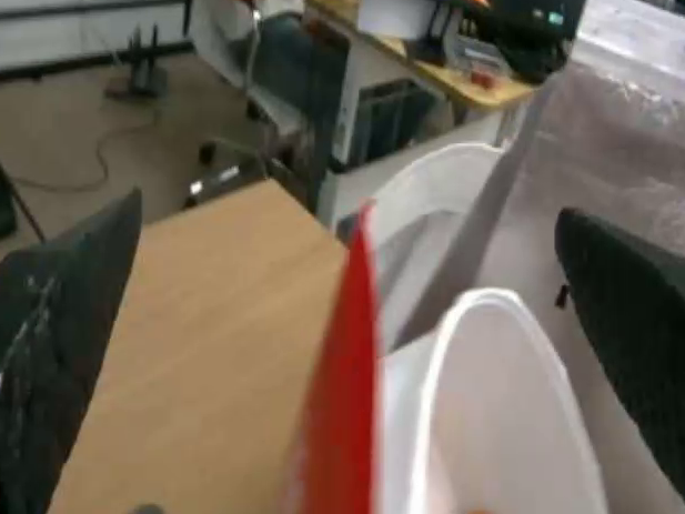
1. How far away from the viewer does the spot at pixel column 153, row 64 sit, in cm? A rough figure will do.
287
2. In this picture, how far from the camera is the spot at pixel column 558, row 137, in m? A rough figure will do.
0.33
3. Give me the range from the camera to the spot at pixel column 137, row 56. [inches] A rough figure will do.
112
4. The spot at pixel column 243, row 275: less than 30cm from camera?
no
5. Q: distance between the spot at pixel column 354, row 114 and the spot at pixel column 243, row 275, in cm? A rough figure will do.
99
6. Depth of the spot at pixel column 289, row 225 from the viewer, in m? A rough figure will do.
0.72
